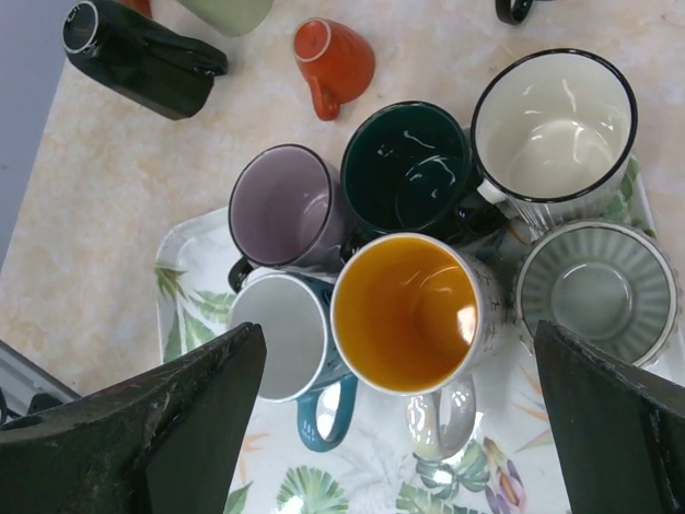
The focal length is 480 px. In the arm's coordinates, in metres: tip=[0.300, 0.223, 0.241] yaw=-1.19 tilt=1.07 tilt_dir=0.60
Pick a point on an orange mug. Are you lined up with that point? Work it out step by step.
Orange mug: pixel (335, 59)
Going straight down, the gripper lands at: (476, 335)
Gap right in the picture ≈ -0.130 m
Gap up in the picture ≈ 0.226 m
Picture right, in the arm's axes = (cos(yaw), sin(yaw)) = (cos(-1.19), sin(-1.19)) = (0.372, -0.928)
Picture up, in the arm's axes = (-sin(yaw), cos(yaw)) = (0.928, 0.372)
Move = gap right × picture right + gap up × picture up = -0.130 × (0.372, -0.928) + 0.226 × (0.928, 0.372) = (0.161, 0.205) m
Goal = tip + move = (0.300, 0.223) + (0.161, 0.205) = (0.461, 0.428) m
Length of the move = √(0.161² + 0.205²) = 0.261 m
Lined up (within 0.02 m)? 0.261 ≥ 0.02, so no
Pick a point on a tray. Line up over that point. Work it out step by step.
Tray: pixel (364, 483)
Going straight down, the gripper lands at: (476, 335)
Gap right in the picture ≈ -0.124 m
Gap up in the picture ≈ -0.117 m
Picture right, in the arm's axes = (cos(yaw), sin(yaw)) = (cos(-1.19), sin(-1.19)) = (0.372, -0.928)
Picture up, in the arm's axes = (-sin(yaw), cos(yaw)) = (0.928, 0.372)
Move = gap right × picture right + gap up × picture up = -0.124 × (0.372, -0.928) + (-0.117) × (0.928, 0.372) = (-0.155, 0.072) m
Goal = tip + move = (0.300, 0.223) + (-0.155, 0.072) = (0.145, 0.295) m
Length of the move = √((-0.155)² + 0.072²) = 0.171 m
Lined up already (within 0.02 m)? 0.171 ≥ 0.02, so no
